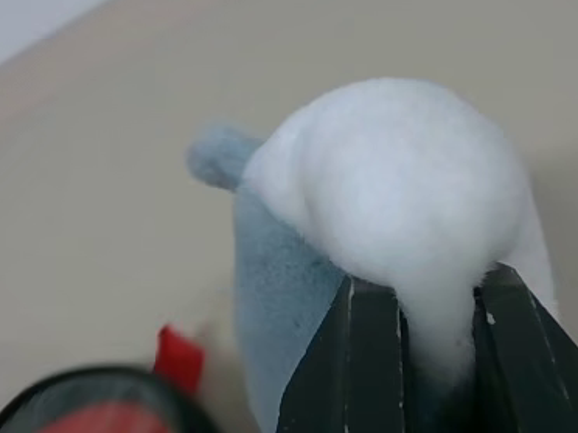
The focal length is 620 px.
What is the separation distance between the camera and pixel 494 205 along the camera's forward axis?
78mm

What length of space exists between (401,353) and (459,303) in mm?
11

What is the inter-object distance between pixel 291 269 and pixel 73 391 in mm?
183

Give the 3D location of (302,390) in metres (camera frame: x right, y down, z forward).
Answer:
(0.001, 0.018, 0.065)

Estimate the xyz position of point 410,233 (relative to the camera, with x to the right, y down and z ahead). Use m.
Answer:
(0.015, 0.002, 0.074)

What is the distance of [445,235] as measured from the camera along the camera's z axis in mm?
74

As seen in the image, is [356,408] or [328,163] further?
[328,163]

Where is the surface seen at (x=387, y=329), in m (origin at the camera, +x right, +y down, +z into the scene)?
(0.011, 0.013, 0.068)

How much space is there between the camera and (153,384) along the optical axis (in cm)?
22.7

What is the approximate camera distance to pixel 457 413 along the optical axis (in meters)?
0.07

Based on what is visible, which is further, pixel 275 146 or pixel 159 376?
pixel 159 376

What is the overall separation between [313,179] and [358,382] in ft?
0.12

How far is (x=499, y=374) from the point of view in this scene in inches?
2.50

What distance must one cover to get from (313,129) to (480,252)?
3.6 centimetres

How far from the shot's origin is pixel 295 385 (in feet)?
0.21

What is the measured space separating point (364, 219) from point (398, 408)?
0.080 ft

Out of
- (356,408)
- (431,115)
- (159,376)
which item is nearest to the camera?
(356,408)

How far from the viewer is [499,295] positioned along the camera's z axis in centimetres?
7.1

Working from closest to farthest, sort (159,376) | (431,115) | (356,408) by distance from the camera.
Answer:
(356,408) < (431,115) < (159,376)

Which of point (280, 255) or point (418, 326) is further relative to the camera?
point (280, 255)

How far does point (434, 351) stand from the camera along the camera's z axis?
7.2cm

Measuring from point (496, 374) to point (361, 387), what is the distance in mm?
15

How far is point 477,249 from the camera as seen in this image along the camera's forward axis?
0.07 metres
